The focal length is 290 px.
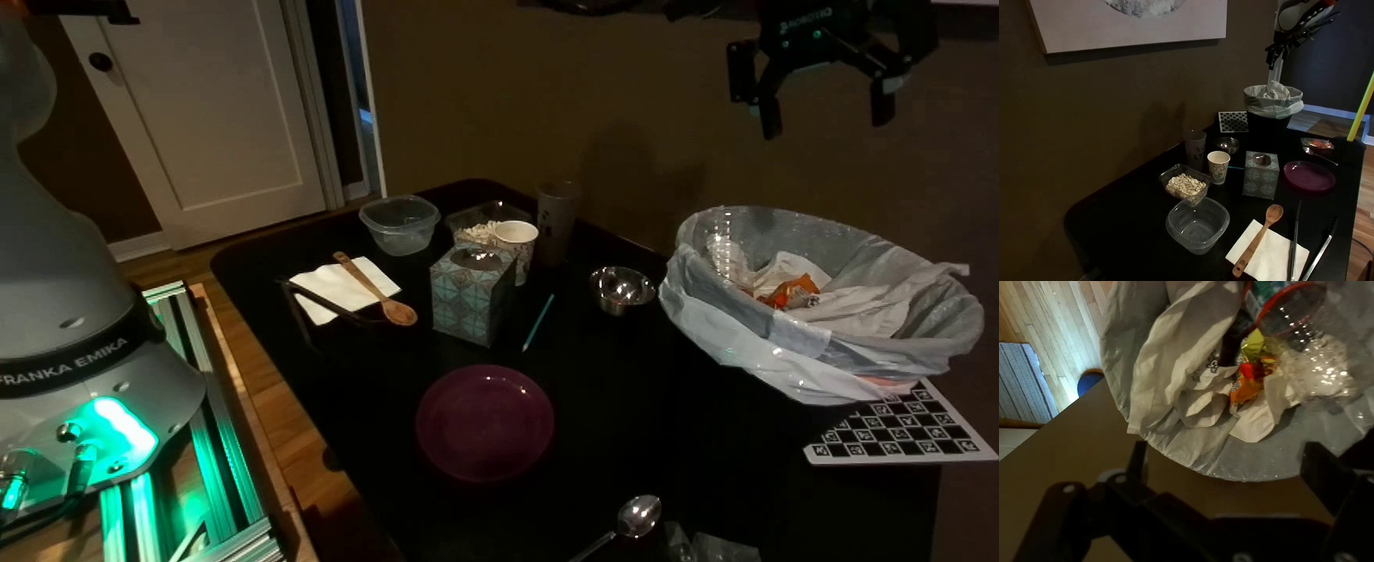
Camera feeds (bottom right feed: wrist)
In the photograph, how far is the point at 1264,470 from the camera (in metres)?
0.352

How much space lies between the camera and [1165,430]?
38.9 centimetres

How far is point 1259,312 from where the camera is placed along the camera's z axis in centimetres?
28.8

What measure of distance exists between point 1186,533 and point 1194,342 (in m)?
0.275

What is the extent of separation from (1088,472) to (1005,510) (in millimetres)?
242

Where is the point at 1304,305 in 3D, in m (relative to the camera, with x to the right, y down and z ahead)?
(0.109, -0.108, 0.274)

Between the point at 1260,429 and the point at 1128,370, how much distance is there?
187mm

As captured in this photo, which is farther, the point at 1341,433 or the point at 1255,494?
the point at 1255,494

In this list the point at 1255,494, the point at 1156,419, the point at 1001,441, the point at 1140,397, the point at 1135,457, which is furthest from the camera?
the point at 1001,441

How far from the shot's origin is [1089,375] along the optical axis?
5.734 feet

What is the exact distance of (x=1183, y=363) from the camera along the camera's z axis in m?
0.329

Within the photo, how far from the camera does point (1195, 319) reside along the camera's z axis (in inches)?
12.30

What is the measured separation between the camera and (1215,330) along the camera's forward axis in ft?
1.083

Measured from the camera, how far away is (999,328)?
5.900ft

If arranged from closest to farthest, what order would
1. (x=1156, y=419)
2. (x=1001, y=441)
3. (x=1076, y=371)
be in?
(x=1156, y=419) → (x=1076, y=371) → (x=1001, y=441)

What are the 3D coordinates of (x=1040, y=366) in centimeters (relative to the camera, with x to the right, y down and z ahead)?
(-98.4, -36.9, 187.0)

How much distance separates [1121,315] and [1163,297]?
65mm

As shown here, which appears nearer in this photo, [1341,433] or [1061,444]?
[1341,433]

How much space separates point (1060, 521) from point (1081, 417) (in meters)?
1.158

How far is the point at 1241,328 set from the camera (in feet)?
1.166

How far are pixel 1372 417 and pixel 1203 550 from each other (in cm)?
24.7

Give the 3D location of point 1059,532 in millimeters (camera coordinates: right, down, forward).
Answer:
(-38, 33, 84)

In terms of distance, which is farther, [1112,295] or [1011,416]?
[1011,416]
